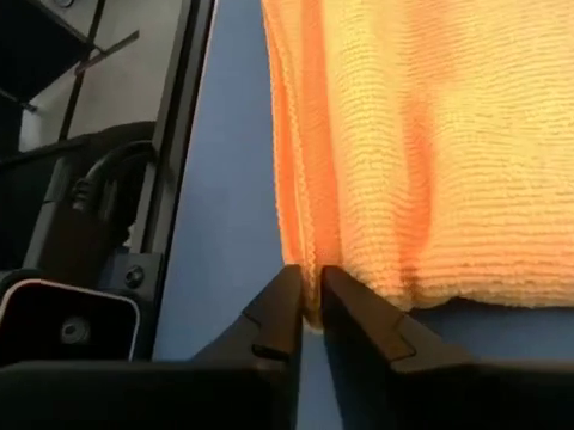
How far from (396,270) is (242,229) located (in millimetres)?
57

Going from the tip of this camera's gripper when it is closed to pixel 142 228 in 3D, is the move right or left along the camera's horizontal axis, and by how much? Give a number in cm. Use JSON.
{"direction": "left", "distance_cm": 6.4}

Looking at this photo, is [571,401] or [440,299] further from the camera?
[440,299]

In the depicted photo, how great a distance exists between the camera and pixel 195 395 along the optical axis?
0.034 metres

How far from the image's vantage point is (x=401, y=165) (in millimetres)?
109

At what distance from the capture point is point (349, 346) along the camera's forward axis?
8.1 centimetres

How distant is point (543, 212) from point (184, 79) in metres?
0.147

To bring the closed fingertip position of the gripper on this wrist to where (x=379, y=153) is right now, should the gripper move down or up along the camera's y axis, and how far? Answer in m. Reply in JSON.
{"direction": "up", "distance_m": 0.036}

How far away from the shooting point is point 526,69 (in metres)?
0.112

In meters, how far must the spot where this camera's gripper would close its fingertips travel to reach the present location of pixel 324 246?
0.012

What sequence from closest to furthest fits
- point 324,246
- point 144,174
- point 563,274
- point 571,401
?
point 571,401 → point 563,274 → point 324,246 → point 144,174

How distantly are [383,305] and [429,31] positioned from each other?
9.5cm

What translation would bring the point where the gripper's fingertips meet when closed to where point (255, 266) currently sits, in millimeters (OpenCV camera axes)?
(-17, -2, 18)

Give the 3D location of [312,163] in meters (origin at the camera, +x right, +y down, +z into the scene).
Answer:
(0.008, -0.017, 0.126)

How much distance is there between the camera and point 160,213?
152 mm

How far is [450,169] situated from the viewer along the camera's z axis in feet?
0.349

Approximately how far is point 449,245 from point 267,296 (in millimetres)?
48

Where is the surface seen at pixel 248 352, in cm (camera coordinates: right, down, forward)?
(-0.6, 2.1, 6.0)

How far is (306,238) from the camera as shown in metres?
0.114

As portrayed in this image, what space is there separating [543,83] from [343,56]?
0.057 m

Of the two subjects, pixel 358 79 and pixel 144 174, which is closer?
pixel 358 79

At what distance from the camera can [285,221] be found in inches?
4.68

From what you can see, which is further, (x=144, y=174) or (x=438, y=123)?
(x=144, y=174)

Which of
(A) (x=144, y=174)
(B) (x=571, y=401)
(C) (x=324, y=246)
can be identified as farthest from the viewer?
(A) (x=144, y=174)

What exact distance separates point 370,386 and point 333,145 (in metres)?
0.074

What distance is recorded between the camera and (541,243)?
91 millimetres

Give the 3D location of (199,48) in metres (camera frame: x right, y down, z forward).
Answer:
(-0.041, -0.077, 0.177)
